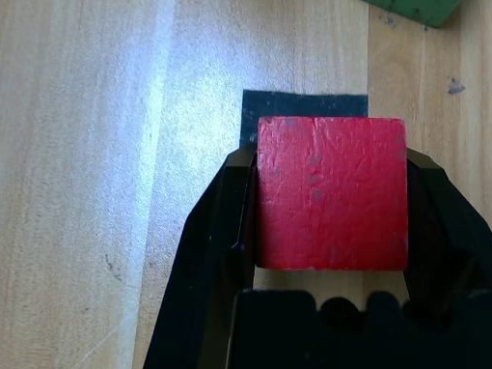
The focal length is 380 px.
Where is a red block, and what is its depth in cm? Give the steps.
Position in the image: (333, 191)
Edges: (325, 116), (325, 269)
Size in the image = 269 - 116 = 153 px
Real size: about 4.1 cm
Distance from the camera = focal length * real size / size in the image = 380 * 4.1 / 153 = 10.2 cm
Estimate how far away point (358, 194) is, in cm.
10.2
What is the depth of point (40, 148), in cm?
14.4
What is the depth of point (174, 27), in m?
0.155
